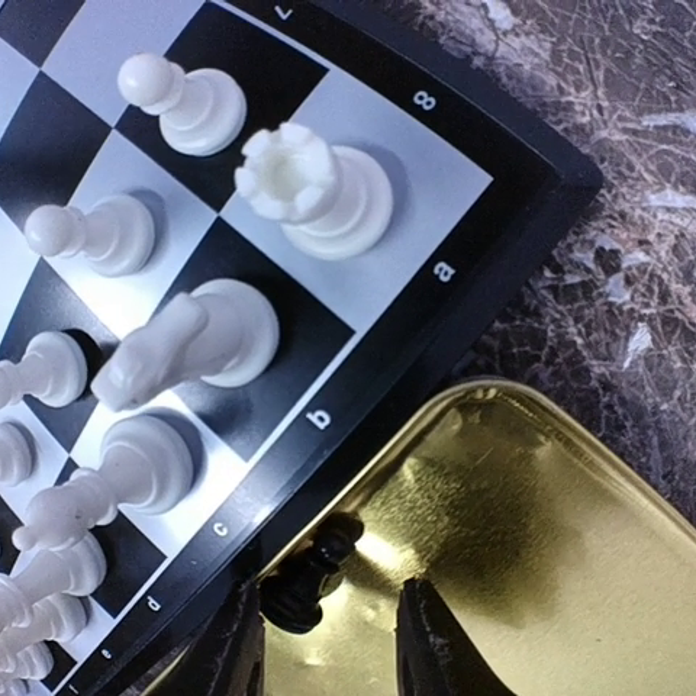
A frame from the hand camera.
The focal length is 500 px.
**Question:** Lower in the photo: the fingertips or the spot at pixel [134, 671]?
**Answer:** In the photo, the spot at pixel [134, 671] appears lower than the fingertips.

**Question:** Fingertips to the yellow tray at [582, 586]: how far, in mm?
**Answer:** 54 mm.

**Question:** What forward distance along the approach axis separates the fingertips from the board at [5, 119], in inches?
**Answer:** The board at [5, 119]: 1.8 in.

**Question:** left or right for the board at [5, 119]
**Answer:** Left, I think.

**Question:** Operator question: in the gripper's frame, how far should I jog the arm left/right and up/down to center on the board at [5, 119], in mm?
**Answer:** Go 78 mm to the left and 97 mm up.

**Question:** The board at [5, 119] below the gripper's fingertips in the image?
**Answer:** No.

